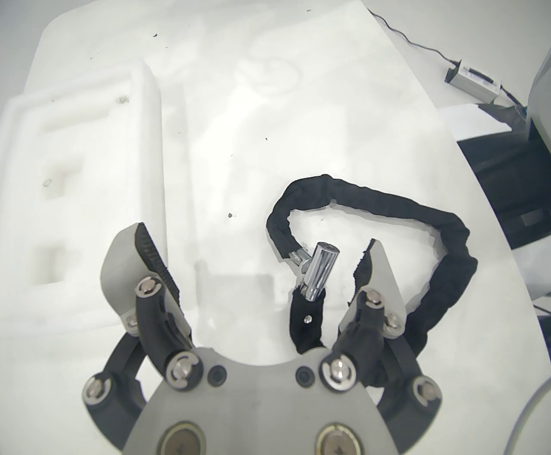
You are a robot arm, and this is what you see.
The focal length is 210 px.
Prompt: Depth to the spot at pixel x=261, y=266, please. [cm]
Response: 20.8 centimeters

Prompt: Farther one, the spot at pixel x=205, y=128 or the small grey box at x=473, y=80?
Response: The small grey box at x=473, y=80

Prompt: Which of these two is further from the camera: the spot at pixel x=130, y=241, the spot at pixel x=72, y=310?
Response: The spot at pixel x=72, y=310

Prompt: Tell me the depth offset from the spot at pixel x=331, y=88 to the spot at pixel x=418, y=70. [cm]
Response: 78.9 centimeters

